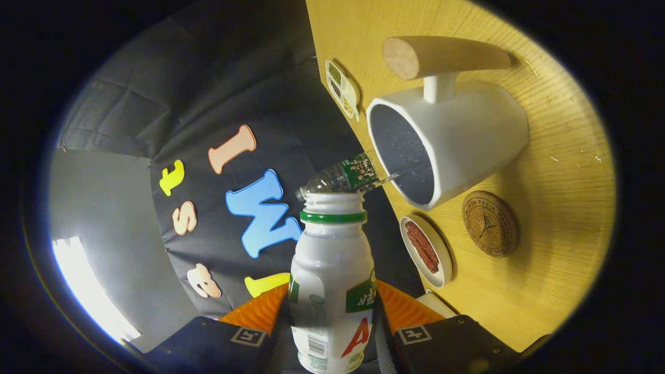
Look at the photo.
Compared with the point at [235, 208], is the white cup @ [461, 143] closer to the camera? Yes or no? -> Yes.
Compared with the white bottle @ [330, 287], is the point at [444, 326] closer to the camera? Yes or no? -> Yes.
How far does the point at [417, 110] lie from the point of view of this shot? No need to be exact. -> 8 cm or so.
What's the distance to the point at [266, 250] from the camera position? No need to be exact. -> 71 cm or so.
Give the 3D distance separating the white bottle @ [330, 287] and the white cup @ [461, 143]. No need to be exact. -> 11 cm or so.
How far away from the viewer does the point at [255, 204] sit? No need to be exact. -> Close to 73 cm.
